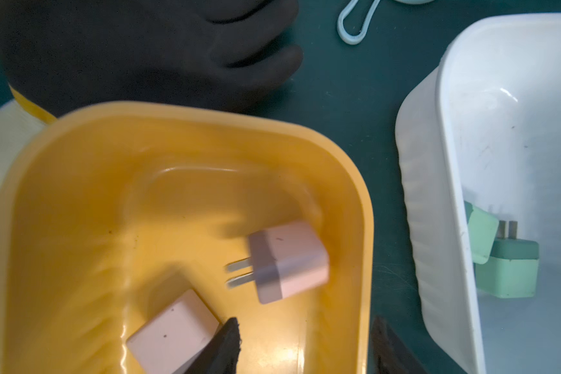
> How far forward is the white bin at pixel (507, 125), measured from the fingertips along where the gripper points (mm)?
The white bin at pixel (507, 125) is 148 millimeters ahead.
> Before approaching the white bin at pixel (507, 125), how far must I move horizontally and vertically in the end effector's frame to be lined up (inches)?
To line the gripper up with the white bin at pixel (507, 125) in its own frame, it should move 7.5 inches to the right and 2.0 inches up.
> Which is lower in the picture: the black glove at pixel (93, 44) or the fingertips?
The fingertips are lower in the picture.
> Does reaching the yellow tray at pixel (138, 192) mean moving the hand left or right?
Left!
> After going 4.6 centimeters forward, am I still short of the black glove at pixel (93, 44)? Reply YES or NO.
YES
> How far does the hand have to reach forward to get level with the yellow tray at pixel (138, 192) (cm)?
Looks like 6.9 centimeters.
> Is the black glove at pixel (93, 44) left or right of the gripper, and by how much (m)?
Should be 0.119 meters to the left.
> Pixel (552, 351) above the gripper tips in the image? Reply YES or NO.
NO.
